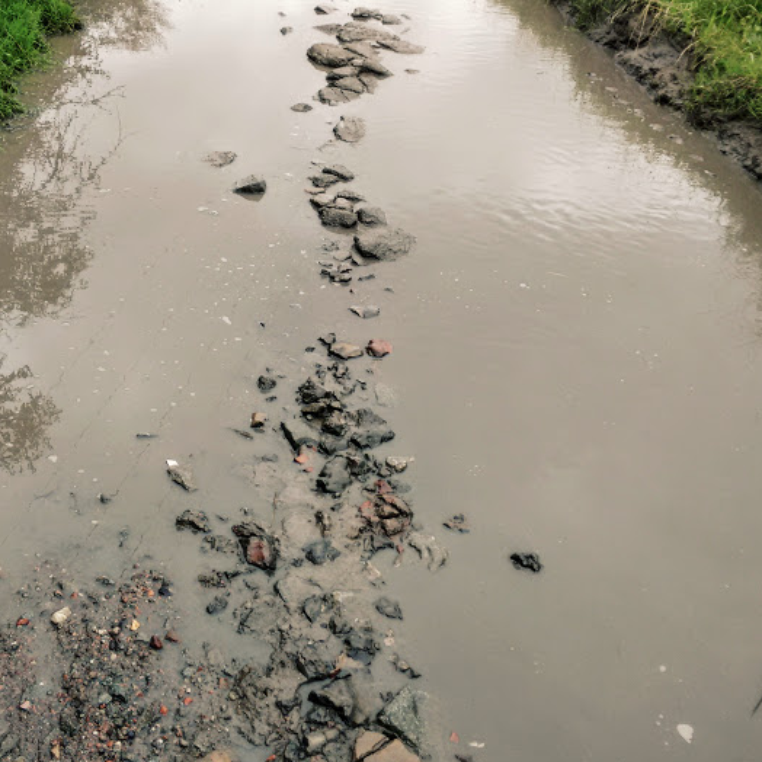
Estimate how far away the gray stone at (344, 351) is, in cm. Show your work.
Edge pixels: (329, 348), (364, 354)
Physical size ≈ 20.2 cm
Apparent size = √((364 - 329)² + (354 - 348)²) = 36 px
Focal length ≈ 770 px
Depth = focal length · physical size / apparent size = 770 · 20.2 / 36 = 432.1 cm
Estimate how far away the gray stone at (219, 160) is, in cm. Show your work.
Edge pixels: (205, 159), (237, 157)
Physical size ≈ 25.4 cm
Apparent size = √((237 - 205)² + (159 - 157)²) = 32 px
Depth = focal length · physical size / apparent size = 770 · 25.4 / 32 = 611.2 cm
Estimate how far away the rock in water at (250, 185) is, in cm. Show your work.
Edge pixels: (234, 186), (266, 188)
Physical size ≈ 24.4 cm
Apparent size = √((266 - 234)² + (188 - 186)²) = 32 px
Depth = focal length · physical size / apparent size = 770 · 24.4 / 32 = 587.1 cm
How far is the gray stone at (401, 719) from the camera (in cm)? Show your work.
Edge pixels: (378, 713), (425, 745)
Physical size ≈ 20.5 cm
Apparent size = √((425 - 378)² + (745 - 713)²) = 57 px
Depth = focal length · physical size / apparent size = 770 · 20.5 / 57 = 276.9 cm
